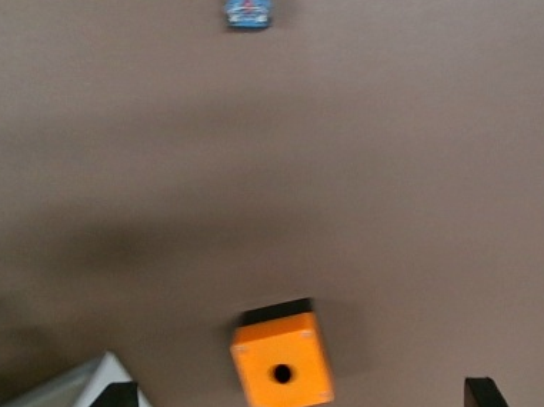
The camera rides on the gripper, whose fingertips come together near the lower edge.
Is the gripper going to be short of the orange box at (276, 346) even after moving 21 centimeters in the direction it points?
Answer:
Yes.
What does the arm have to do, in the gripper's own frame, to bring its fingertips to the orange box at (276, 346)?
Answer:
4.2 centimeters to the left, then 12.1 centimeters down, then 32.1 centimeters forward.
